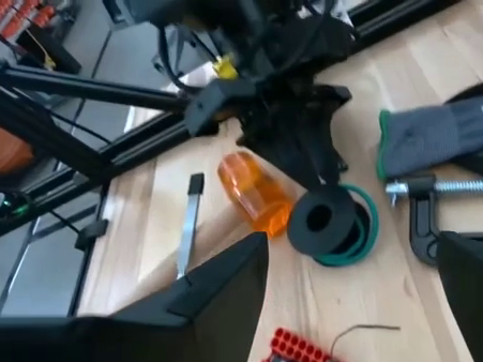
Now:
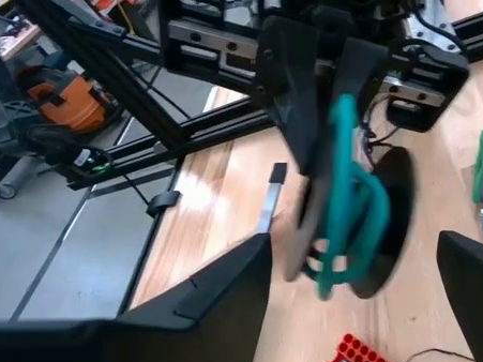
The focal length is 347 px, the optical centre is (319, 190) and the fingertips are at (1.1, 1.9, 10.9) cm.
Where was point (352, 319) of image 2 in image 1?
[283, 311]
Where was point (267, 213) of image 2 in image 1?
[188, 227]
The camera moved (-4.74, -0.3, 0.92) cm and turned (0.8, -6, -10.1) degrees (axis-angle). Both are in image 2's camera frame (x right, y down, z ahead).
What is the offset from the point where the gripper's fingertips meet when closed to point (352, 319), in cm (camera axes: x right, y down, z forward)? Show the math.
Same point in image 1: (283, 311)
Lens distortion: small
Corrected for the turn = (283, 311) rotated by (-0.8, 6, 10.1) degrees = (298, 310)
Parallax in x = 298 - 352 = -54 px
Pixels from centre = 298 - 319 = -21 px
Depth = (focal length * move right - pixels from centre * move ahead) / parallax = (347 * (-4.74) - (-21) * 0.92) / (-54) = (-1644.78 - (-19.32)) / (-54) = -1625.46 / (-54) = 30.1 cm
Right of the camera: about 2.9 cm
Down from the camera: about 11.3 cm
From the fingertips = (right, down, depth) - fingertips = (2.9, 11.3, 30.1) - (1.1, 1.9, 10.9) = (1.8, 9.4, 19.2) cm
Would the fingertips close on that exact spot? no
